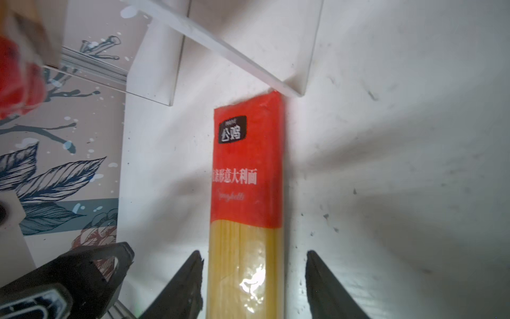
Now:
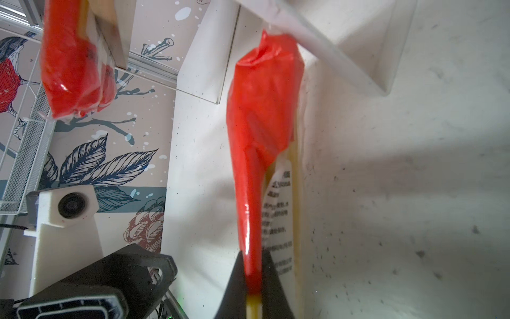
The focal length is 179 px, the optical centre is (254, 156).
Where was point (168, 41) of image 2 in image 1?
[114, 39]
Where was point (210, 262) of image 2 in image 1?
[169, 266]
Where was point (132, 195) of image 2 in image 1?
[75, 211]
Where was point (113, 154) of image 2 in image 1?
[47, 165]
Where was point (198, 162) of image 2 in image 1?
[153, 166]
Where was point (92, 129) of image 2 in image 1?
[15, 137]
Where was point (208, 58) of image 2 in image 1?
[160, 60]
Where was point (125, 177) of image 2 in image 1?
[65, 191]
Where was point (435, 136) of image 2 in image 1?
[331, 127]
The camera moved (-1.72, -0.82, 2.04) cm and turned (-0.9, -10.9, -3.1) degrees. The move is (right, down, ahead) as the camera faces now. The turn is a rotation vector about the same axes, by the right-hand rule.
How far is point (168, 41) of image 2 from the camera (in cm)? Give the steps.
In image 1: (114, 39)
Lens distortion: small, but non-square pixels can throw off triangulation
Estimated depth ≈ 65.7 cm
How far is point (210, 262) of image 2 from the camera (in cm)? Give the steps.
In image 1: (169, 266)
Lens distortion: small, but non-square pixels can throw off triangulation
Estimated depth ≈ 29.3 cm
